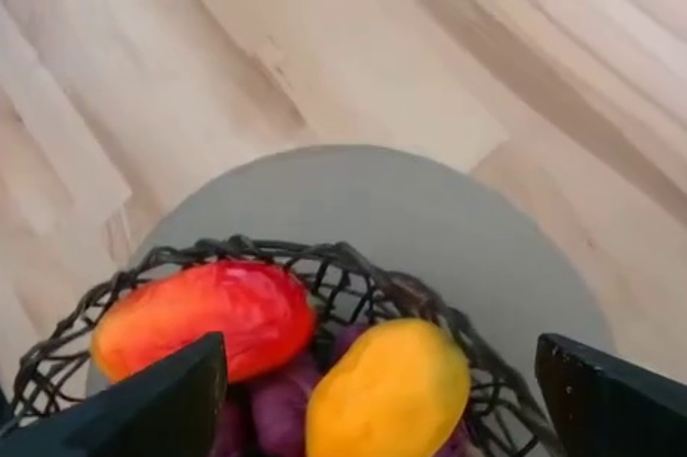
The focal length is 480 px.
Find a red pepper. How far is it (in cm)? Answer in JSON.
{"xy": [206, 319], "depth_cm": 20.9}
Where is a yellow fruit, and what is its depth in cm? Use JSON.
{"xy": [383, 398], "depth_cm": 18.5}
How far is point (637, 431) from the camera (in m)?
0.08
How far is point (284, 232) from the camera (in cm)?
34.1
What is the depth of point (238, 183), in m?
0.35
